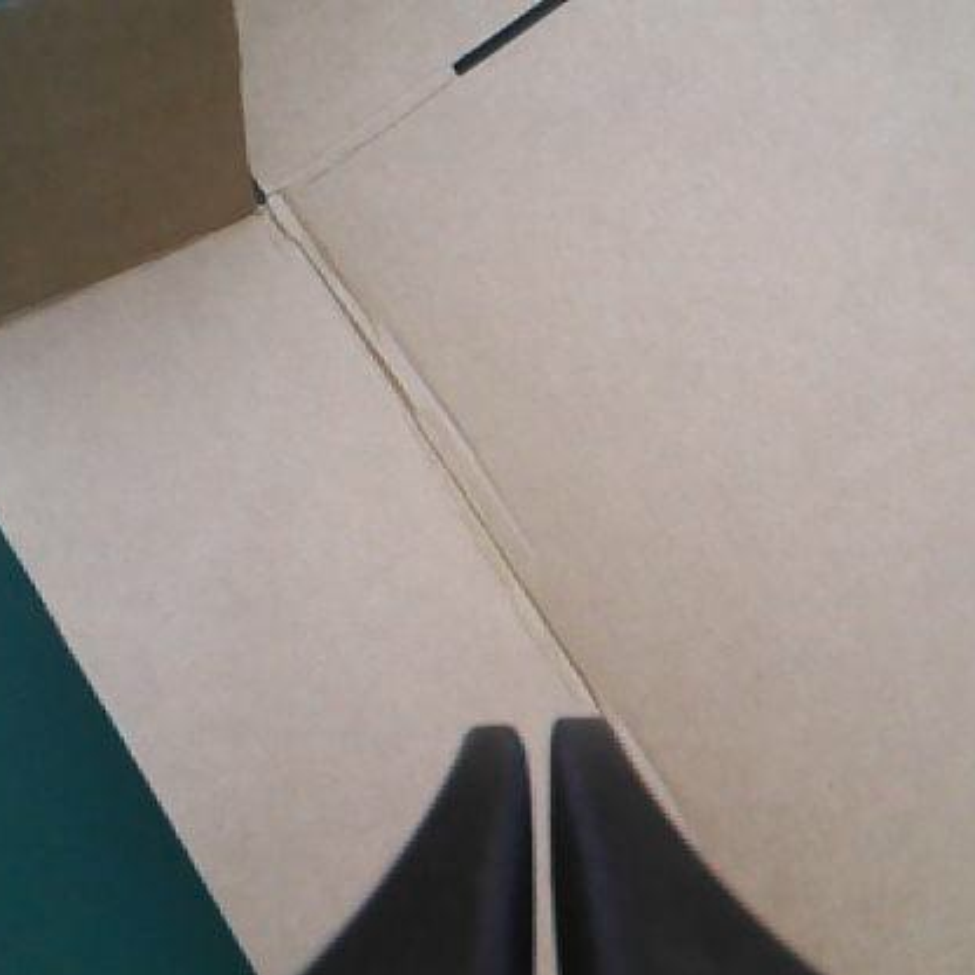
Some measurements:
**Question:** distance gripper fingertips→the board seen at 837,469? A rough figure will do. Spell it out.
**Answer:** eight inches

